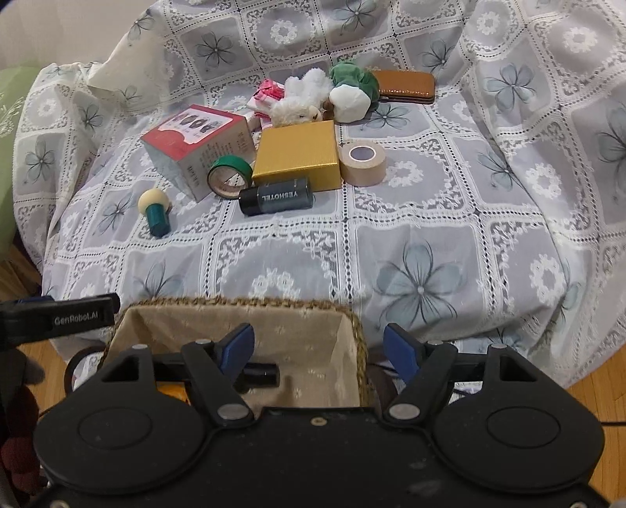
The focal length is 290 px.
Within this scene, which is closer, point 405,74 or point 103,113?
point 405,74

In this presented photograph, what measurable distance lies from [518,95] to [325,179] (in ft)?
0.841

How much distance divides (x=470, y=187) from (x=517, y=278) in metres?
0.099

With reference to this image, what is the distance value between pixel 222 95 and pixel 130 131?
0.721ft

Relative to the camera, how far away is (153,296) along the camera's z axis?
0.821ft

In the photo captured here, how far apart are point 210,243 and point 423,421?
0.251m

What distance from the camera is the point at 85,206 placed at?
1.131 ft

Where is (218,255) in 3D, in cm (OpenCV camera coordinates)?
(-9.3, -0.1, 25.7)

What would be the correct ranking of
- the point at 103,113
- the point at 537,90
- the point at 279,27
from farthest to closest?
the point at 103,113
the point at 279,27
the point at 537,90

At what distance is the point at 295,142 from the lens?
293 millimetres

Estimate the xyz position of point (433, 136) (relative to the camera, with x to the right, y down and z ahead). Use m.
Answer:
(0.134, -0.143, 0.310)

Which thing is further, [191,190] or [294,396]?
[191,190]

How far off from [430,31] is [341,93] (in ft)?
0.710

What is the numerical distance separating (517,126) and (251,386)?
1.345 feet

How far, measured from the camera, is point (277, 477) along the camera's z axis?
0.039 metres

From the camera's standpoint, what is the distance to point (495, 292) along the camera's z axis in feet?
0.683

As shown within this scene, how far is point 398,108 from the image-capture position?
370mm

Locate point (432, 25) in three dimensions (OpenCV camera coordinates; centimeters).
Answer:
(17.9, -37.0, 33.3)

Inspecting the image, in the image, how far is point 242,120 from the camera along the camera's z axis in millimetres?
301

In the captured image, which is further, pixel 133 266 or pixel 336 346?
pixel 133 266

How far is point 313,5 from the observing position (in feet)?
1.127

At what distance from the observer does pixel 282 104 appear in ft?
0.999

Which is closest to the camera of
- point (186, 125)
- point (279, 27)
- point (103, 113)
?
point (186, 125)
